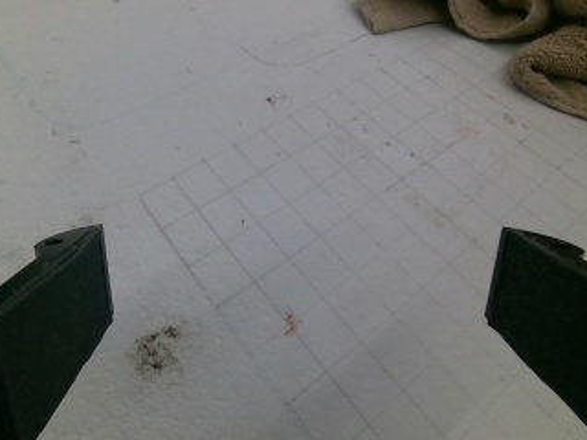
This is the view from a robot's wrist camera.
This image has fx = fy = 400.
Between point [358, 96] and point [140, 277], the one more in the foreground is point [140, 277].
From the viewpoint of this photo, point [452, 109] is 10 in away.
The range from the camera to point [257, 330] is 6 in.
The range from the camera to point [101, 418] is 5 in.
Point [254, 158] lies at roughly 8 in from the camera.
